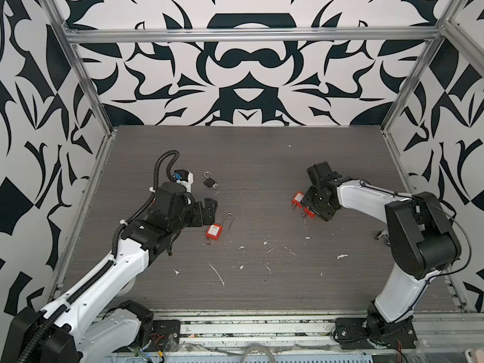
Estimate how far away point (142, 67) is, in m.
1.076
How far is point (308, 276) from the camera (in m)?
0.862
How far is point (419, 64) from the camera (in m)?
1.039
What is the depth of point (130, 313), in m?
0.648
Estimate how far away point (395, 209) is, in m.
0.516
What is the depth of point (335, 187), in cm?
71.2
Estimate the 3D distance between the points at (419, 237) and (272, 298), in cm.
45.6
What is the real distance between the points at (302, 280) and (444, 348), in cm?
36.9
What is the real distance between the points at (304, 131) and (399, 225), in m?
0.809
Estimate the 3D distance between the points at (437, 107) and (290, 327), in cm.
83.9
